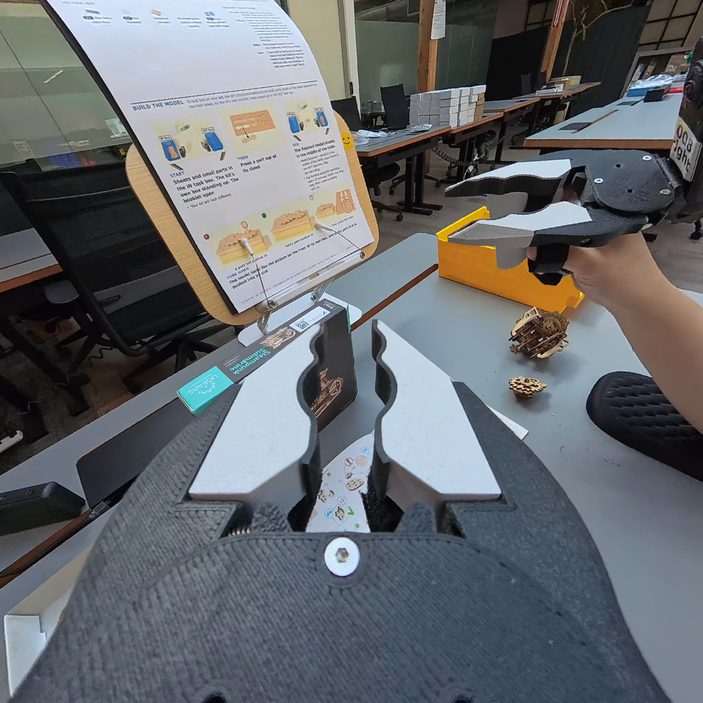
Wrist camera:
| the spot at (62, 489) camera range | 0.34 m. |
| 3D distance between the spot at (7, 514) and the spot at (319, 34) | 5.71 m. |
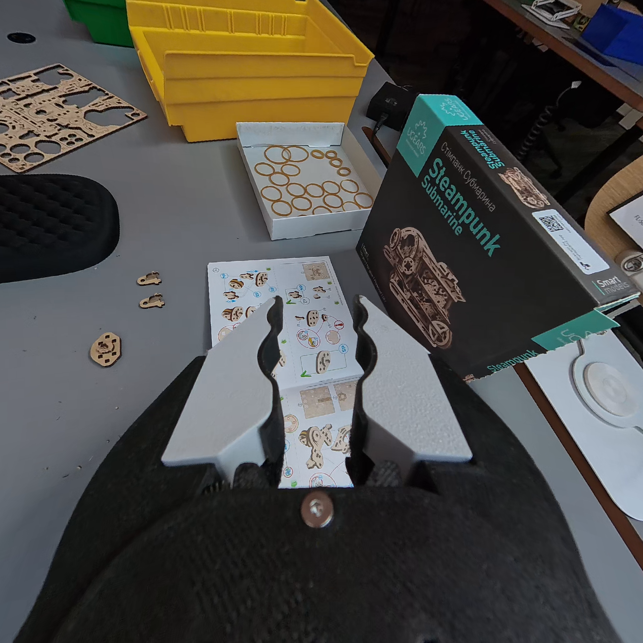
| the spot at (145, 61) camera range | 0.36 m. |
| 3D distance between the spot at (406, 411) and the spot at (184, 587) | 0.06 m. |
